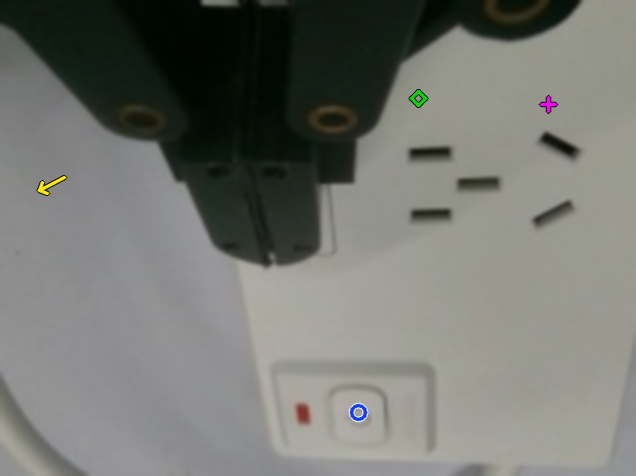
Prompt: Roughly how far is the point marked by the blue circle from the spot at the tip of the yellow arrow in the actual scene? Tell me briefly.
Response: Around 9.9 cm, point to point.

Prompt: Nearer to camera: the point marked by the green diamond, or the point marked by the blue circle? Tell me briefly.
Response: I'd say the point marked by the green diamond.

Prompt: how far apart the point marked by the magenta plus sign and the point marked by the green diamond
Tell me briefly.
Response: Straight line: 2.3 cm.

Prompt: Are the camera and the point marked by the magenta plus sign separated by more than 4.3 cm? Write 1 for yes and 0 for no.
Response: 1

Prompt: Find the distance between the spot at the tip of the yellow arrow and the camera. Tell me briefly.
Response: That's 15.4 cm.

